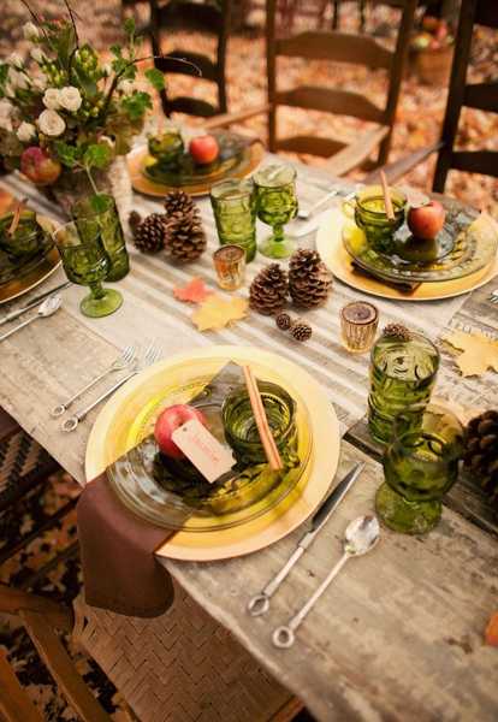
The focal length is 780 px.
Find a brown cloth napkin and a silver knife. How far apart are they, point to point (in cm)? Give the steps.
Brown cloth napkin: at (120, 555), depth ≈ 88.1 cm
Silver knife: at (306, 540), depth ≈ 84.8 cm
Difference in the image plane ≈ 20.9 cm
Depth difference = 88.1 − 84.8 = 3.3 cm
Straight-line distance = √(difference in the image plane² + depth difference²) = √(20.9² + 3.3²) = 21.2 cm
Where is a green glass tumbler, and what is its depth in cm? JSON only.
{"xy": [419, 468], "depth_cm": 80.9}
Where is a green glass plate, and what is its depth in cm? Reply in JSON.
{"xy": [187, 485], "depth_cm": 90.4}
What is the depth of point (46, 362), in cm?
110.2
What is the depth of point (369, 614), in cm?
79.5
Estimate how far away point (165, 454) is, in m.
0.926
